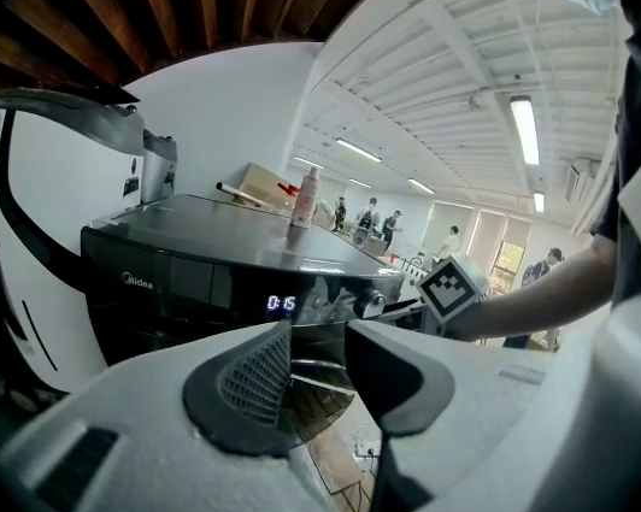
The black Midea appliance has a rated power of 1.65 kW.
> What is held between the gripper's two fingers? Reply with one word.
Nothing
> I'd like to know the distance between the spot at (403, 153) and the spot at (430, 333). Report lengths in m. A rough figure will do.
4.4
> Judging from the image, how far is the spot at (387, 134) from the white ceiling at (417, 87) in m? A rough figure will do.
1.5
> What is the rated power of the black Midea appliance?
The black Midea appliance is rated at 1.65 kW.
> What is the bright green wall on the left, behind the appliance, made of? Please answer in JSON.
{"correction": "The wall behind the appliance is white, not bright green.", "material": "not clear from the photo"}
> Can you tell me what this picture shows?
A wide-angle view from a gripper faces a black Midea appliance with a bottle on top, while someone's arm reaches in from the right and several people stand in the background of a bright white room.
